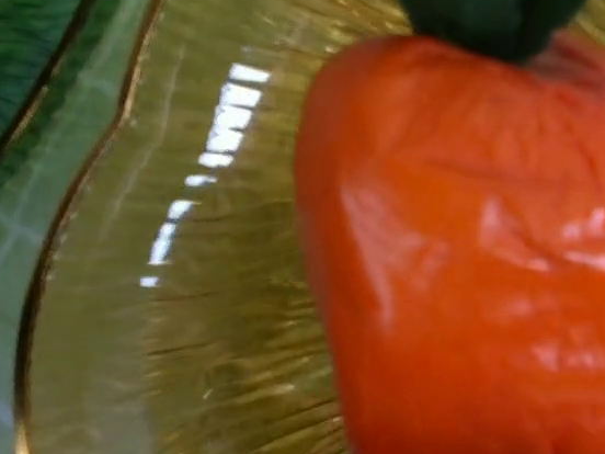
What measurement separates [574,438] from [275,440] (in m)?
0.12

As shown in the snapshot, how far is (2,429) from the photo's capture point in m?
0.24

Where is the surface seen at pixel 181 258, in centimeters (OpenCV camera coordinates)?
(-2.4, 0.6, 20.7)

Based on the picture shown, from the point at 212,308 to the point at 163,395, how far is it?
0.064 feet

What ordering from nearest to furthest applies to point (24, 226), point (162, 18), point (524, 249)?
point (524, 249) < point (162, 18) < point (24, 226)

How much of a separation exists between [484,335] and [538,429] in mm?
10

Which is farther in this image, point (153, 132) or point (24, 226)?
point (24, 226)

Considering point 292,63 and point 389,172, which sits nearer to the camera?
point 389,172

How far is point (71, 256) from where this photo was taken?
20.3cm

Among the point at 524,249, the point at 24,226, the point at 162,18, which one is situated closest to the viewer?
the point at 524,249

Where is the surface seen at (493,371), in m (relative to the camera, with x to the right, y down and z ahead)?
(0.017, 0.013, 0.088)

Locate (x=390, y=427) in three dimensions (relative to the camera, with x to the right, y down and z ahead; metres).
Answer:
(0.008, 0.019, 0.093)

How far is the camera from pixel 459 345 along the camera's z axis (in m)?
0.09

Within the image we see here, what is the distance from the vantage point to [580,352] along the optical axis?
0.09 m

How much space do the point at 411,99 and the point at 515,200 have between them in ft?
0.04

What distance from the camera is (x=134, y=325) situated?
0.20 meters

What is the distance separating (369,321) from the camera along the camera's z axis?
0.09 metres

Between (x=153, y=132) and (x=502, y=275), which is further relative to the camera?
(x=153, y=132)

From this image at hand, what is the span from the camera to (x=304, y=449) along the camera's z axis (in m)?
0.21

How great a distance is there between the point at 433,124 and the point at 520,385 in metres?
0.03

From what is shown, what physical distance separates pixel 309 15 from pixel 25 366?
87mm

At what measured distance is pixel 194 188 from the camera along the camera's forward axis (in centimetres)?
20.6

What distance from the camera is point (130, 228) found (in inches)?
8.06
